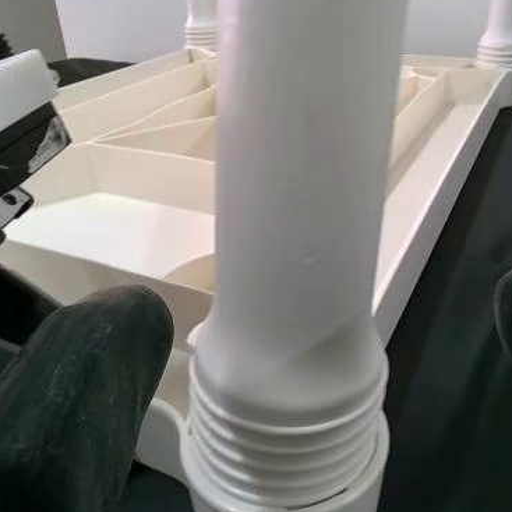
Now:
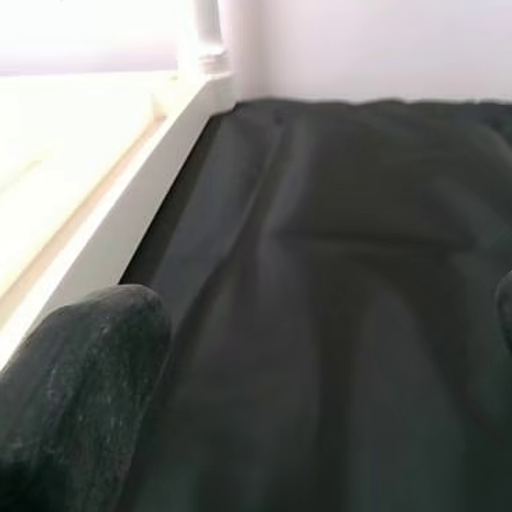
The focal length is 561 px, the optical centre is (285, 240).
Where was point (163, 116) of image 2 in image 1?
[452, 103]
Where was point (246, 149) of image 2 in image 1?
out of view
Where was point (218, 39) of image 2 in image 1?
out of view
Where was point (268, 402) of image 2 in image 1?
out of view
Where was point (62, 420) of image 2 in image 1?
on the gripper
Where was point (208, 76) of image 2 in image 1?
[508, 68]
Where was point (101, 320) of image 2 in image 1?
on the gripper
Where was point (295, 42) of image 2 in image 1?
out of view
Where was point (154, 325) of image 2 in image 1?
on the gripper
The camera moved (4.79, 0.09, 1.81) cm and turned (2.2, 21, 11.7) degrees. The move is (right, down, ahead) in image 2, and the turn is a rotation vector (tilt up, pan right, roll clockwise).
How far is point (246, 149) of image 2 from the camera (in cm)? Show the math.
Match in image 1: out of view, so can't triangulate
Depth ~ 46.0 cm
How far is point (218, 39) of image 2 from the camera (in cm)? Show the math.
Match in image 1: out of view, so can't triangulate
Depth ~ 54.5 cm
